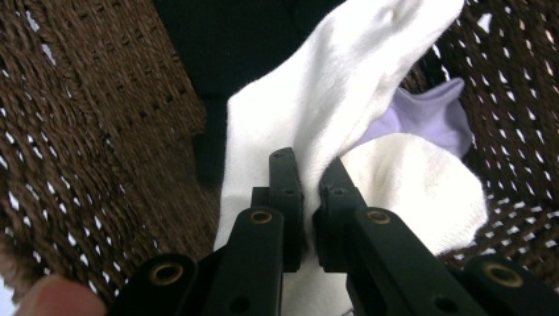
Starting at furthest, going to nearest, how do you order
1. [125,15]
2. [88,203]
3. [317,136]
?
1. [125,15]
2. [88,203]
3. [317,136]

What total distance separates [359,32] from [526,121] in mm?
138

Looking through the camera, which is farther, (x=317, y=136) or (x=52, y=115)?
(x=52, y=115)

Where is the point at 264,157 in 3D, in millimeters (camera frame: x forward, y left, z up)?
(129, 7, 0)

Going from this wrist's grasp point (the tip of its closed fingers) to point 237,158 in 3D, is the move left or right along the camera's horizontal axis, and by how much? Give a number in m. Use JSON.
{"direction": "left", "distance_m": 0.027}

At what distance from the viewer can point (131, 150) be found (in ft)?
0.697

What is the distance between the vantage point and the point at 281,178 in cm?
8.9

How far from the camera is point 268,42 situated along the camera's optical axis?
0.693 feet

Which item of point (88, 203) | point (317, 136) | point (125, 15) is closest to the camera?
point (317, 136)

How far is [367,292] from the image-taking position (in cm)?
6.3

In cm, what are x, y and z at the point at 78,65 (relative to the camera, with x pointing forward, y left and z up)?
(20.3, 14.3, 6.6)

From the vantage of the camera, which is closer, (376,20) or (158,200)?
(376,20)

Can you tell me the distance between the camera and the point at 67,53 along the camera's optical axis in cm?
20.2

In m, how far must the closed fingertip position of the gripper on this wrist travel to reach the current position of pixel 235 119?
0.042

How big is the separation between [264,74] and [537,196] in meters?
0.208

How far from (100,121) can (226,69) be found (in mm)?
100

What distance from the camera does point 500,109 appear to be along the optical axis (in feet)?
0.617

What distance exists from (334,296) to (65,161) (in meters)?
0.160

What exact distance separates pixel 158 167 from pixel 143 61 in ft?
0.259

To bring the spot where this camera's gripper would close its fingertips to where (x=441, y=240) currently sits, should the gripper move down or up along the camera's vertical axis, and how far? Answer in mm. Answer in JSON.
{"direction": "down", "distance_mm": 24}

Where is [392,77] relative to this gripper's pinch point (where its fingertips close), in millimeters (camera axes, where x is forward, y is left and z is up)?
(3, -37, 39)

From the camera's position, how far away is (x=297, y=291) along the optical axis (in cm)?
9.0

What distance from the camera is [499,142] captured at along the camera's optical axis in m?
0.202

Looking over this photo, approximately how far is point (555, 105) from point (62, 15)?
0.316m

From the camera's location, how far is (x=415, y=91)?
22.3cm

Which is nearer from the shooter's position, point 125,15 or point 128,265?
point 128,265

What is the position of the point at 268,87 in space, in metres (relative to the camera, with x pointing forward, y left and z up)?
(0.131, 0.005, 0.032)
